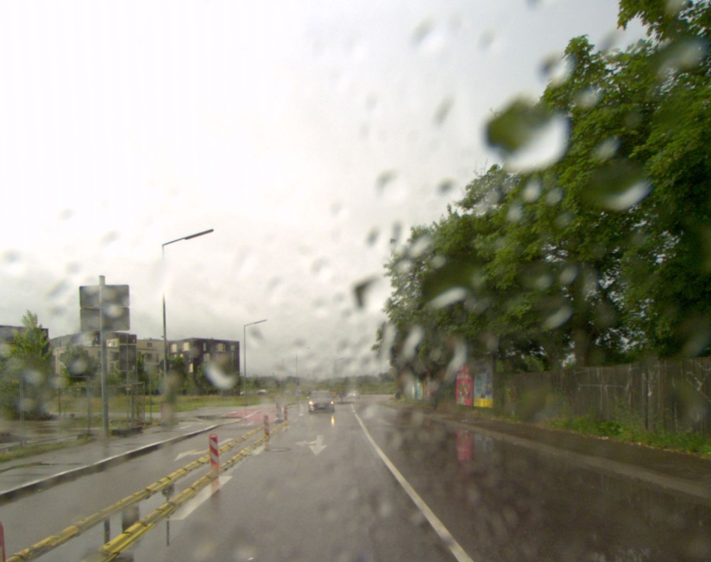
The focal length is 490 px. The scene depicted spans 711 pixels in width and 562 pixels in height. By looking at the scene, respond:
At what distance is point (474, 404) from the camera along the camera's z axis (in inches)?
1051

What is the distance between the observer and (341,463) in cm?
1014

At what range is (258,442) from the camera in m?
15.2

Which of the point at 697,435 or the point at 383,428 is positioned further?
the point at 383,428

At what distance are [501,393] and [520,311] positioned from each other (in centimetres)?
862

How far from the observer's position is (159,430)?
1888 centimetres

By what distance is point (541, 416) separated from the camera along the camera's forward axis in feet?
59.8

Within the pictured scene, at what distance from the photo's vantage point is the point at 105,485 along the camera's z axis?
28.5ft

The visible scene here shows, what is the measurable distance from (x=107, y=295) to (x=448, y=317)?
14.7 m

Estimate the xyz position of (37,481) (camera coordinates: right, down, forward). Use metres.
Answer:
(-6.03, 3.72, 8.50)

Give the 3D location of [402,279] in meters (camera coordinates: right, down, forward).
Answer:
(3.01, 0.09, 33.41)

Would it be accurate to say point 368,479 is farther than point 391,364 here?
No

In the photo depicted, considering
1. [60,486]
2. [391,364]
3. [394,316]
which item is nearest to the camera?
[60,486]

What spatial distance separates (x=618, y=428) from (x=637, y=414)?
1.32 m

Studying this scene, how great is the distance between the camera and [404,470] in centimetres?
936

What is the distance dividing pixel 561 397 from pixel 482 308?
4.60m

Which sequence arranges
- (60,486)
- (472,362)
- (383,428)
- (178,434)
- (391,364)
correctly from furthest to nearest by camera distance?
(391,364) → (472,362) → (383,428) → (178,434) → (60,486)

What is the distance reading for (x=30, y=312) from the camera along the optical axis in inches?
1108

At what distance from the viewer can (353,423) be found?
829 inches

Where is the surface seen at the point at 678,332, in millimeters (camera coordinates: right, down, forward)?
(5564, 943, 8820)

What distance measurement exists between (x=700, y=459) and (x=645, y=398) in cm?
317

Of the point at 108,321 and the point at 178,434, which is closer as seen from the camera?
the point at 108,321

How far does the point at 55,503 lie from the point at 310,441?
27.7 ft
